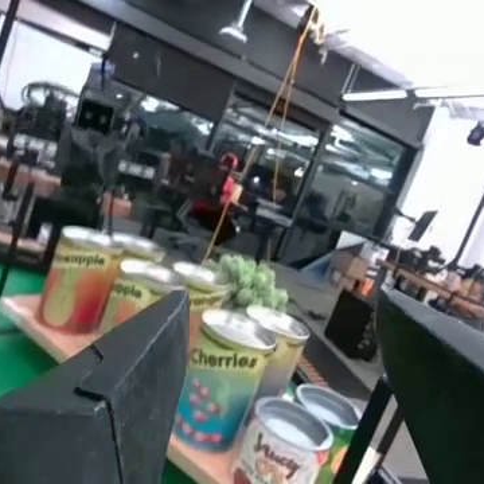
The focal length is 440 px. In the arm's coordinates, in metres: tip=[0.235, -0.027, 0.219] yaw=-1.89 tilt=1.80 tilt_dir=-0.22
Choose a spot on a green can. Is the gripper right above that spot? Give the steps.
Green can: pixel (324, 402)
Going straight down, the gripper lands: below the picture
Gap right in the picture: about 0.107 m
Gap up in the picture: about 0.264 m
Picture right, in the arm's axes = (cos(yaw), sin(yaw)) = (cos(-1.89), sin(-1.89)) = (-0.314, -0.949)
Picture up, in the arm's axes = (-sin(yaw), cos(yaw)) = (0.949, -0.314)
Move = gap right * picture right + gap up * picture up = 0.107 * (-0.314, -0.949) + 0.264 * (0.949, -0.314) = (0.217, -0.184) m
Target = tip + move = (0.235, -0.027) + (0.217, -0.184) = (0.452, -0.211) m
Length of the move = sqrt(0.217^2 + (-0.184)^2) = 0.285 m
Lined up (within 0.02 m)? 0.285 >= 0.02, so no
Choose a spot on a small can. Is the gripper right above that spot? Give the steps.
Small can: pixel (82, 274)
Going straight down, the gripper lands: below the picture
Gap right in the picture: about -0.150 m
Gap up in the picture: about 0.330 m
Picture right, in the arm's axes = (cos(yaw), sin(yaw)) = (cos(-1.89), sin(-1.89)) = (-0.314, -0.949)
Picture up, in the arm's axes = (-sin(yaw), cos(yaw)) = (0.949, -0.314)
Move = gap right * picture right + gap up * picture up = -0.150 * (-0.314, -0.949) + 0.330 * (0.949, -0.314) = (0.360, 0.039) m
Target = tip + move = (0.235, -0.027) + (0.360, 0.039) = (0.595, 0.012) m
Length of the move = sqrt(0.360^2 + 0.039^2) = 0.362 m
Lined up (within 0.02 m)? 0.362 >= 0.02, so no
